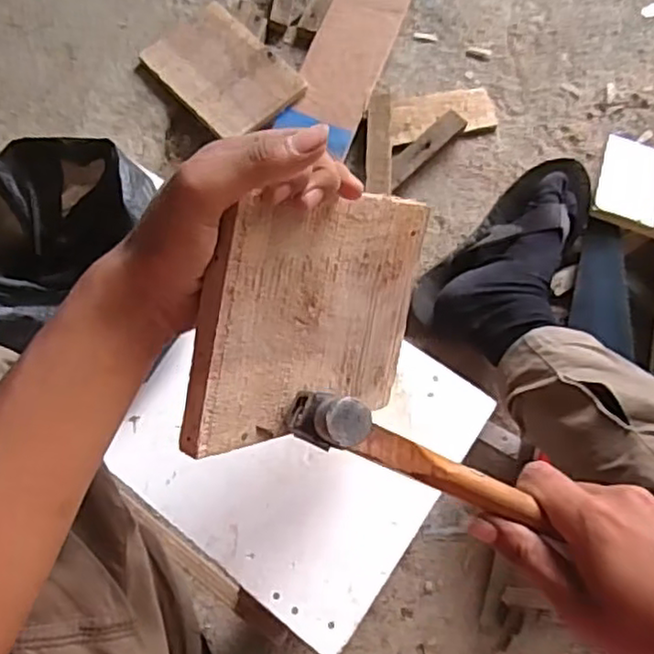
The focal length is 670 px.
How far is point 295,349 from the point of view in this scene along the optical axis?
1.211 feet

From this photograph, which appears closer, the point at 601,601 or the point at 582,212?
the point at 601,601

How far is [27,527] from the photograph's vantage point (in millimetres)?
278

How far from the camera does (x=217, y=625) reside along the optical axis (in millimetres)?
702

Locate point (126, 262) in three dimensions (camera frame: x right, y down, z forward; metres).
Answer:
(-0.092, -0.030, 0.295)

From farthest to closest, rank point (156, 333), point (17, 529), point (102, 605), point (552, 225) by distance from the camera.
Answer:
point (552, 225), point (102, 605), point (156, 333), point (17, 529)

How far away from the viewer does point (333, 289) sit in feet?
1.271

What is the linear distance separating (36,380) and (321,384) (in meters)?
0.171

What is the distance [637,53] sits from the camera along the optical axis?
0.999m

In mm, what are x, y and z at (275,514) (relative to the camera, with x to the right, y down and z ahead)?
(-39, 136, 492)

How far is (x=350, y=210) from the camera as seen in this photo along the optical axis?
38.1 cm

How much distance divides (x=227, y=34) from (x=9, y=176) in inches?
19.67

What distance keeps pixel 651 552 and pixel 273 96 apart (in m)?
0.719

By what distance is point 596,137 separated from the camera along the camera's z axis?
3.076ft

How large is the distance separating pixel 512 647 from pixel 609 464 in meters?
0.239

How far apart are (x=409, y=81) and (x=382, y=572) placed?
0.717 m

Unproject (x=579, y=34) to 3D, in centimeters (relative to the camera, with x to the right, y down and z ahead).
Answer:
(36.3, -42.7, 99.9)

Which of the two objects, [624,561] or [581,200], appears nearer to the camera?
[624,561]

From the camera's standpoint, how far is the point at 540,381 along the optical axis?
68.0 cm

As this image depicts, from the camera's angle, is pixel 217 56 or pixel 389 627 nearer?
pixel 389 627

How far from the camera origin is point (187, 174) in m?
0.276

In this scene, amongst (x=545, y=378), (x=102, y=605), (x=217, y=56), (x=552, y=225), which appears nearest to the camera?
(x=102, y=605)

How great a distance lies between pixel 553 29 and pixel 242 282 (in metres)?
0.879
